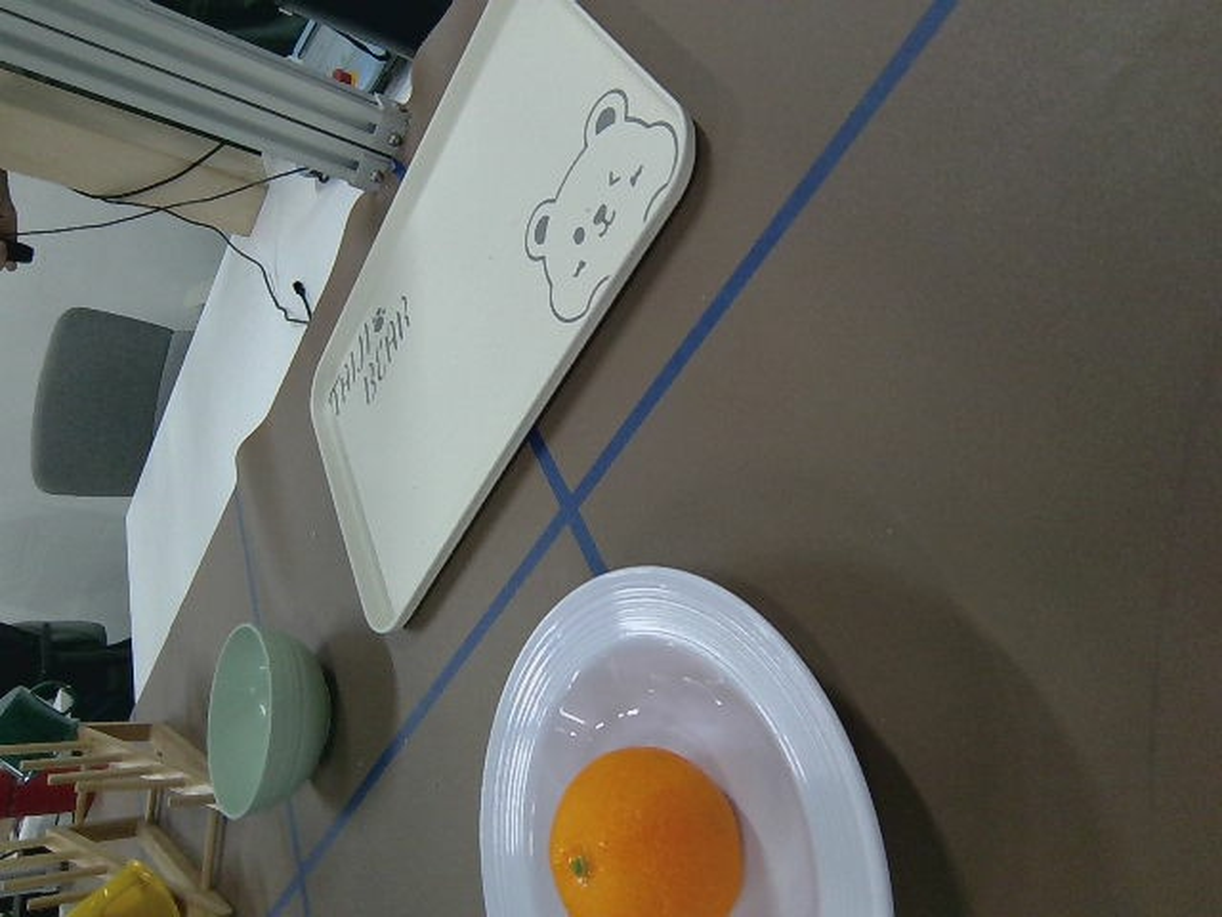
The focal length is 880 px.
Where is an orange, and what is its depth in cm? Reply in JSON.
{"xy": [646, 841], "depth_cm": 31.2}
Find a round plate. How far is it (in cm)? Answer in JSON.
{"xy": [652, 658], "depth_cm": 35.9}
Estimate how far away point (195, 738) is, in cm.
87.0
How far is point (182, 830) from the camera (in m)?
0.860
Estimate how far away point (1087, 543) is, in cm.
25.8
